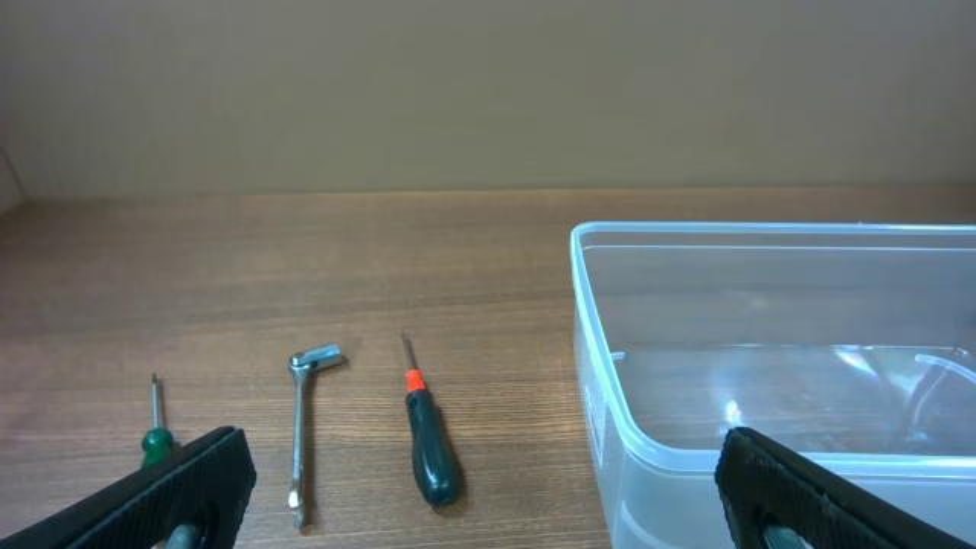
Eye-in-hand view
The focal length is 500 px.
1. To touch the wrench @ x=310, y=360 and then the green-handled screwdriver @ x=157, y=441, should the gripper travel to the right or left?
Left
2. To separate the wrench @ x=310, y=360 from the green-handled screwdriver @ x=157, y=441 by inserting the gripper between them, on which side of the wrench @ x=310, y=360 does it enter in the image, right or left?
Left
